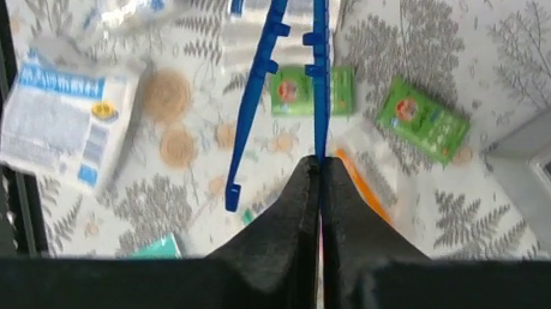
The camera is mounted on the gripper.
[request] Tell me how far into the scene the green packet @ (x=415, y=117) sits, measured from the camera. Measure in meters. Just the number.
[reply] 0.363
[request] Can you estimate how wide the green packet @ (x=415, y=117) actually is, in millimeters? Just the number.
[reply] 33
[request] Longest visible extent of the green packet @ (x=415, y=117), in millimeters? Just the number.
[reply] 60
